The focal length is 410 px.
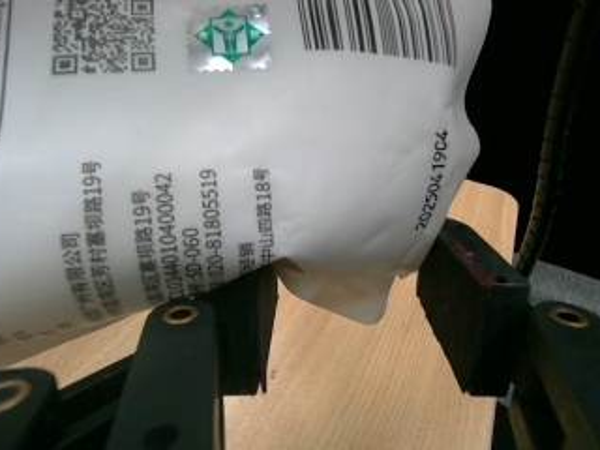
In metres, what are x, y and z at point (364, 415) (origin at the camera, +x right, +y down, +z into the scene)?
(0.029, 0.086, 0.182)

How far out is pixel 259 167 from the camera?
2.50 inches

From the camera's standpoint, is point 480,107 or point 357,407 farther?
point 480,107

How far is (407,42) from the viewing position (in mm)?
68

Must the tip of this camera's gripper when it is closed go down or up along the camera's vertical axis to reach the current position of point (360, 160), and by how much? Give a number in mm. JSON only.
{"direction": "up", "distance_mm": 18}

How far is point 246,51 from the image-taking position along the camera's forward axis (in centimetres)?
6.5

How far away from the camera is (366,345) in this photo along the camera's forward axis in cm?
21.4

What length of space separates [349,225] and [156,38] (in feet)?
0.141

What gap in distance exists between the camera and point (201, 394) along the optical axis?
5.1 centimetres

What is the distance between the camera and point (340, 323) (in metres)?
0.225

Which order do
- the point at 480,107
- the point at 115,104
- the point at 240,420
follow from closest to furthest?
the point at 115,104, the point at 240,420, the point at 480,107

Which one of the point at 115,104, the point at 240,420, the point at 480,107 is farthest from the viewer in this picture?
the point at 480,107

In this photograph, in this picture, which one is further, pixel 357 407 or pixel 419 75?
pixel 357 407

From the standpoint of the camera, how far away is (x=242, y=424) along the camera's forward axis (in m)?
0.174

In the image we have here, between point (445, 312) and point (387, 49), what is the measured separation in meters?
0.052

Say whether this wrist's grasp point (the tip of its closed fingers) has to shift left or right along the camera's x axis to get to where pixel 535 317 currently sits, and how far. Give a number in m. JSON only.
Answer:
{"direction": "right", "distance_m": 0.026}

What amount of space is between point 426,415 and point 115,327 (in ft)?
0.523

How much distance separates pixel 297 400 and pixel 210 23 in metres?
0.165

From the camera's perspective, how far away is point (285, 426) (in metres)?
0.175

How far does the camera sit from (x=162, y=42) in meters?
0.065

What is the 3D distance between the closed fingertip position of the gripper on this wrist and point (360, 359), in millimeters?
113

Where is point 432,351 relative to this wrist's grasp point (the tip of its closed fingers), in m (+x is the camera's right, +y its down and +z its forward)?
(0.058, 0.060, 0.101)

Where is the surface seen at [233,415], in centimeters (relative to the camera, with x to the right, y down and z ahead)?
(-2.9, 8.3, 17.7)

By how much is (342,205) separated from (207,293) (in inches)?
1.11

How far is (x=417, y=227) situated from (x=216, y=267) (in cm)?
3.6

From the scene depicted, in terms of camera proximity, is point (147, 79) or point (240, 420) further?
point (240, 420)

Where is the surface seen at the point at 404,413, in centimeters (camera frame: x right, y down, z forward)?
(4.8, 8.6, 18.4)
